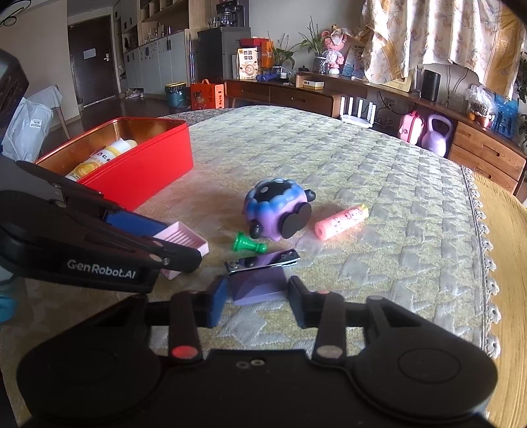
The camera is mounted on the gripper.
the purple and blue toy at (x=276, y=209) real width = 0.052 metres
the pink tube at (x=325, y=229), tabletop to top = 0.016 metres
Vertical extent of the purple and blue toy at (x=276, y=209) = 0.047 metres
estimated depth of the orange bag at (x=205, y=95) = 2.164 metres
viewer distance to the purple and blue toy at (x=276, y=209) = 0.176 metres
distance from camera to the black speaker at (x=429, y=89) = 1.137 metres
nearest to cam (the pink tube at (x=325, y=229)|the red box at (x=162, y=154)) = the pink tube
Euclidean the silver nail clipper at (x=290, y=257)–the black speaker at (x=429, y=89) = 1.720 metres
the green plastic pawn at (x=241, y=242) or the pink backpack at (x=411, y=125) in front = the green plastic pawn
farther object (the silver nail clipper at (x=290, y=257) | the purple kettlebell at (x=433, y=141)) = the purple kettlebell
